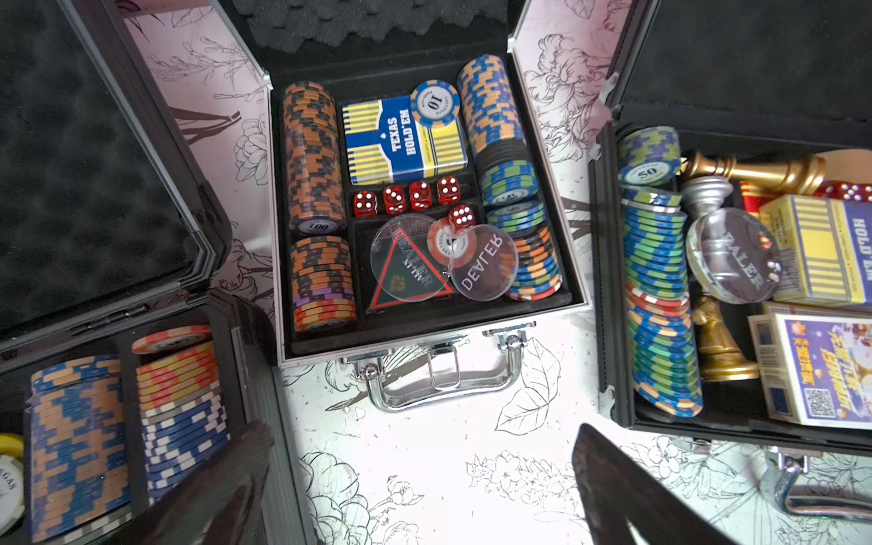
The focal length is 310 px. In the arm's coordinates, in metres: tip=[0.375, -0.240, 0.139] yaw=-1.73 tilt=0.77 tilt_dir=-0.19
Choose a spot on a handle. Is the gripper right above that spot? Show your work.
Handle: pixel (461, 387)
Spot straight below the gripper: (418, 401)
Error right in the picture ≈ 0.029 m
Error up in the picture ≈ 0.009 m
Picture right, in the arm's axes = (cos(yaw), sin(yaw)) = (cos(-1.73), sin(-1.73)) = (-0.159, -0.987)
Picture up, in the arm's axes = (-sin(yaw), cos(yaw)) = (0.987, -0.159)
Move = error right * picture right + error up * picture up = 0.029 * (-0.159, -0.987) + 0.009 * (0.987, -0.159) = (0.004, -0.030) m
Target = tip + move = (0.375, -0.240) + (0.004, -0.030) = (0.379, -0.270) m
Distance to move = sqrt(0.004^2 + (-0.030)^2) = 0.030 m
Lined up (within 0.02 m)? 0.030 >= 0.02, so no
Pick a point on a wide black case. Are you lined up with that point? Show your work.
Wide black case: pixel (755, 74)
Spot straight below the gripper: (418, 401)
Error right in the picture ≈ 0.241 m
Error up in the picture ≈ 0.206 m
Picture right, in the arm's axes = (cos(yaw), sin(yaw)) = (cos(-1.73), sin(-1.73)) = (-0.159, -0.987)
Picture up, in the arm's axes = (-sin(yaw), cos(yaw)) = (0.987, -0.159)
Move = error right * picture right + error up * picture up = 0.241 * (-0.159, -0.987) + 0.206 * (0.987, -0.159) = (0.165, -0.271) m
Target = tip + move = (0.375, -0.240) + (0.165, -0.271) = (0.540, -0.511) m
Distance to move = sqrt(0.165^2 + (-0.271)^2) = 0.317 m
Lined up (within 0.02 m)? 0.317 >= 0.02, so no
